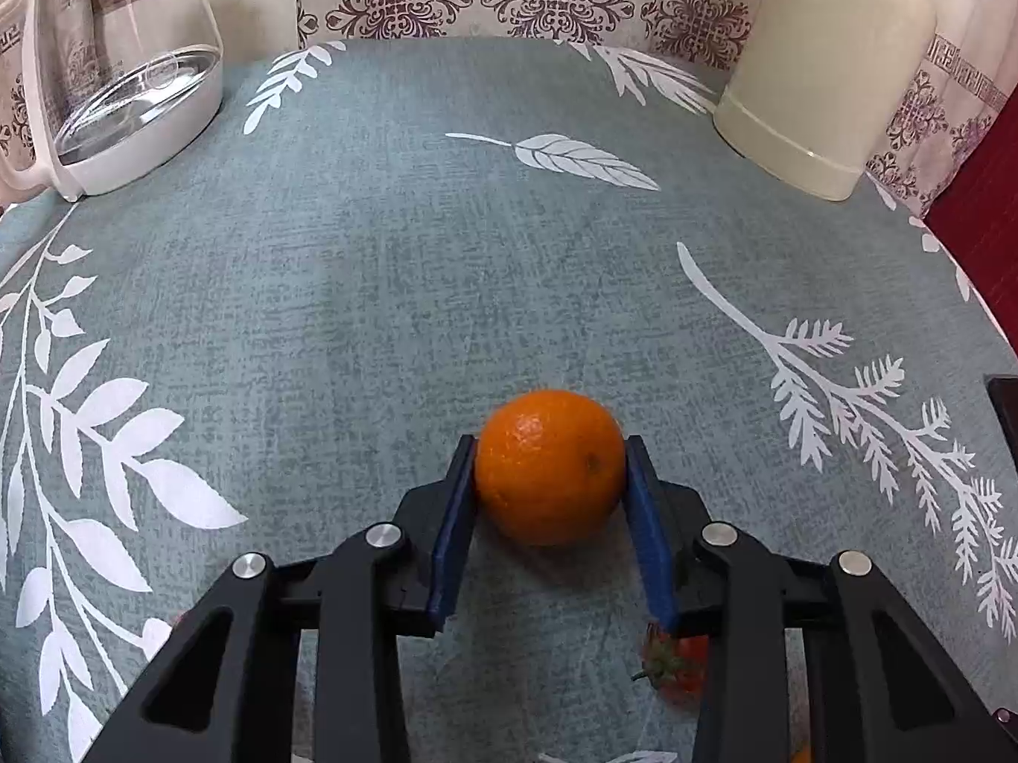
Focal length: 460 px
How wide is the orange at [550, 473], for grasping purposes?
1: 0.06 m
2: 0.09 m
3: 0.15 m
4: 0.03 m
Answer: 4
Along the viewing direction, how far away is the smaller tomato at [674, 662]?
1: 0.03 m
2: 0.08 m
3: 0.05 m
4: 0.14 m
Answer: 2
